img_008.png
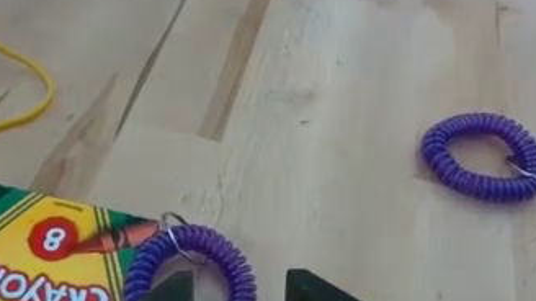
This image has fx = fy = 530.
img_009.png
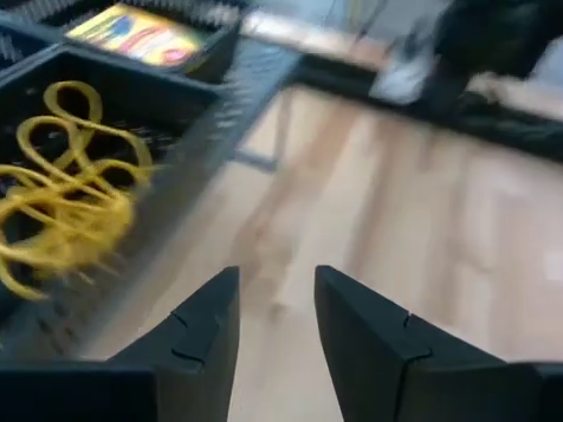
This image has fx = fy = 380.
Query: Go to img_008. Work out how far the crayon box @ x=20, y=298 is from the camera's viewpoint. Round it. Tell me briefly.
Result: That's 17 centimetres.
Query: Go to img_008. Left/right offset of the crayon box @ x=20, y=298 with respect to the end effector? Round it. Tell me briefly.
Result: For the crayon box @ x=20, y=298: 7 centimetres to the left.
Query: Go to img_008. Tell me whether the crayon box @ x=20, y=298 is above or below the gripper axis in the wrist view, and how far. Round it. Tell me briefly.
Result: Target offset 4 centimetres down.
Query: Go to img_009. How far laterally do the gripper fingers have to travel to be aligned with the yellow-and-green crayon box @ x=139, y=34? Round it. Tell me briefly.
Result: I'd say 9 centimetres to the left.
